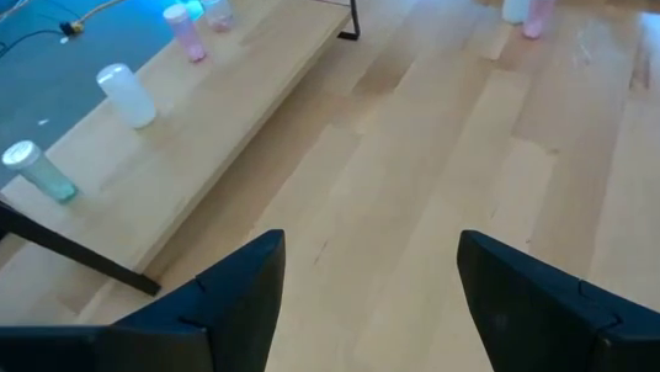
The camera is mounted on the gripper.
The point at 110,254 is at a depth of 339 mm.
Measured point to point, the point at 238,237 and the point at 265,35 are 261 mm apart.
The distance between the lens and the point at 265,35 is 495 mm.
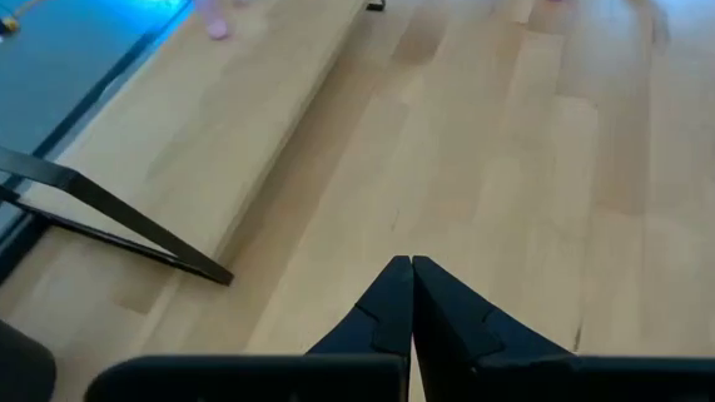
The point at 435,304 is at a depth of 77 mm.
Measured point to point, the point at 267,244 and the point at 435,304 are 307 mm apart.
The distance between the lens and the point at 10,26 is 2139 mm.
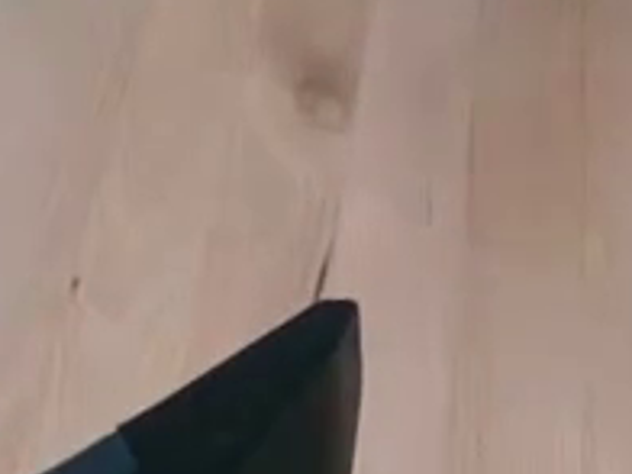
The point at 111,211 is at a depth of 420 mm.
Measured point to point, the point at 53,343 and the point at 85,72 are 120 mm apart.
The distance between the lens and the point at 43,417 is 382 mm.
